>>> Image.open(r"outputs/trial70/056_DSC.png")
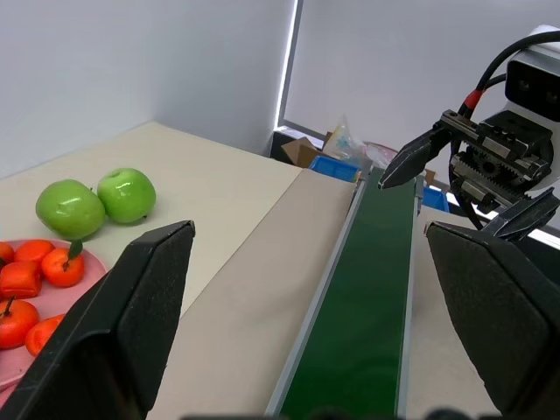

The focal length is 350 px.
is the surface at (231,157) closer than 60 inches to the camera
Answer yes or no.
yes
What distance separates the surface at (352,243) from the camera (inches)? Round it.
16 inches
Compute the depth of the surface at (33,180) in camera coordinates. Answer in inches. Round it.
21 inches
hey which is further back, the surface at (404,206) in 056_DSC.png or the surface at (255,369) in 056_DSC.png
the surface at (404,206) in 056_DSC.png
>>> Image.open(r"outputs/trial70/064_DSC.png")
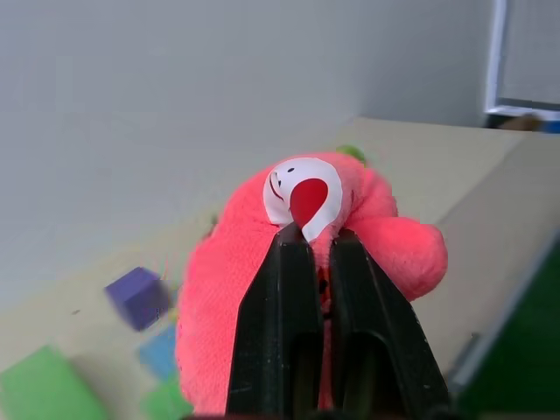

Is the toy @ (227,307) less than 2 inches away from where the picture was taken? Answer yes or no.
no
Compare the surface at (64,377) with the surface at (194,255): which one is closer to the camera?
the surface at (194,255)
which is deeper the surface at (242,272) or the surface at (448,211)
the surface at (448,211)
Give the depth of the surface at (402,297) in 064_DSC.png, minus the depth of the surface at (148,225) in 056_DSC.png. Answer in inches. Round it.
-16 inches
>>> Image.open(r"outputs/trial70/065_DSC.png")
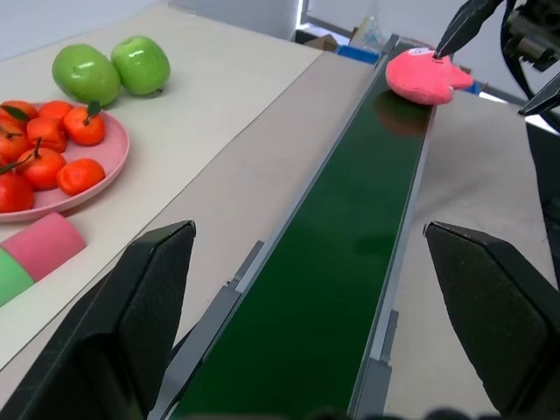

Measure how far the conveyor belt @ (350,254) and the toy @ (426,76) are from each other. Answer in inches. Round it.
10 inches
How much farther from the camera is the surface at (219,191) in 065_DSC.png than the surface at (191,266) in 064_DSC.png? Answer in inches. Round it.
10 inches
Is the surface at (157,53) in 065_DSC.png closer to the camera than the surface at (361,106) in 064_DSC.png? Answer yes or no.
yes
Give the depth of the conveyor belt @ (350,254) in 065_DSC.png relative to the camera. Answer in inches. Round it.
9 inches
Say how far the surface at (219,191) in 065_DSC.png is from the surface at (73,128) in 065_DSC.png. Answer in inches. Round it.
7 inches
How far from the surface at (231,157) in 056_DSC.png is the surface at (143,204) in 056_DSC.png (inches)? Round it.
11 inches
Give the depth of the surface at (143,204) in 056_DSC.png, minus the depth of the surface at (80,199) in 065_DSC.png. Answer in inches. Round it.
6 inches
